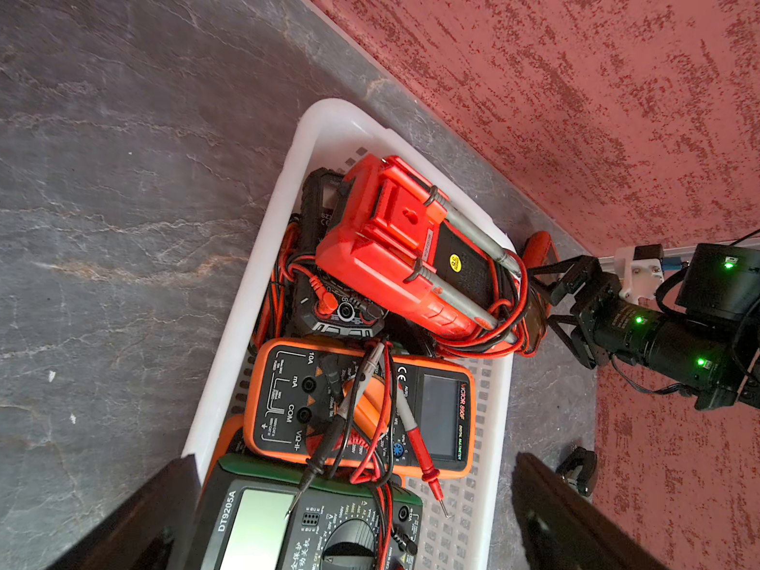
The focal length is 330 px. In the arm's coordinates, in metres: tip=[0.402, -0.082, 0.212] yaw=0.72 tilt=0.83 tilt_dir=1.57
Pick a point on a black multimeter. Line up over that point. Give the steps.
Black multimeter: pixel (247, 544)
Spot straight below the gripper: (204, 381)
Offset right in the image ≈ 0.012 m
Offset up in the image ≈ -0.079 m
Image right, in the arm's axes = (cos(yaw), sin(yaw)) = (cos(0.72), sin(0.72)) = (0.752, 0.659)
Image up, in the arm's axes = (-sin(yaw), cos(yaw)) = (-0.659, 0.752)
Move = offset right × image right + offset up × image up = 0.012 × (0.752, 0.659) + (-0.079) × (-0.659, 0.752) = (0.061, -0.052) m
Target = tip + move = (0.402, -0.082) + (0.061, -0.052) = (0.463, -0.134) m
Length of the move = √(0.061² + (-0.052)²) = 0.080 m
Lined up already (within 0.02 m)? 0.080 ≥ 0.02, so no
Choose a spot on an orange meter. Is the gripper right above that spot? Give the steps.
Orange meter: pixel (302, 372)
Spot straight below the gripper: (204, 381)
Offset right in the image ≈ 0.049 m
Offset up in the image ≈ 0.010 m
Image right, in the arm's axes = (cos(yaw), sin(yaw)) = (cos(0.72), sin(0.72)) = (0.752, 0.659)
Image up, in the arm's axes = (-sin(yaw), cos(yaw)) = (-0.659, 0.752)
Move = offset right × image right + offset up × image up = 0.049 × (0.752, 0.659) + 0.010 × (-0.659, 0.752) = (0.030, 0.040) m
Target = tip + move = (0.402, -0.082) + (0.030, 0.040) = (0.432, -0.042) m
Length of the move = √(0.030² + 0.040²) = 0.050 m
Lined up (within 0.02 m)? 0.050 ≥ 0.02, so no
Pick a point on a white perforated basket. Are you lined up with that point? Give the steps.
White perforated basket: pixel (338, 133)
Spot straight below the gripper: (204, 381)
Offset right in the image ≈ 0.059 m
Offset up in the image ≈ 0.165 m
Image right, in the arm's axes = (cos(yaw), sin(yaw)) = (cos(0.72), sin(0.72)) = (0.752, 0.659)
Image up, in the arm's axes = (-sin(yaw), cos(yaw)) = (-0.659, 0.752)
Move = offset right × image right + offset up × image up = 0.059 × (0.752, 0.659) + 0.165 × (-0.659, 0.752) = (-0.064, 0.163) m
Target = tip + move = (0.402, -0.082) + (-0.064, 0.163) = (0.338, 0.081) m
Length of the move = √((-0.064)² + 0.163²) = 0.175 m
Lined up (within 0.02 m)? 0.175 ≥ 0.02, so no
